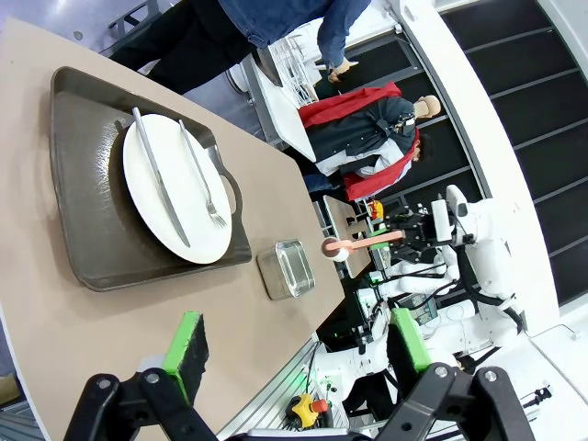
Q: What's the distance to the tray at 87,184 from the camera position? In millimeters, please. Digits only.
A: 345
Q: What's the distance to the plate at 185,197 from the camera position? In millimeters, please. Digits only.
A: 521
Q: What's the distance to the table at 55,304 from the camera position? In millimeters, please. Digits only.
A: 261
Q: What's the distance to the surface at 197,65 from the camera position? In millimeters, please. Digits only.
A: 1050
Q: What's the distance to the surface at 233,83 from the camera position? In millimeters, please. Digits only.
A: 3246
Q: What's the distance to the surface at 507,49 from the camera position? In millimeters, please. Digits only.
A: 3810
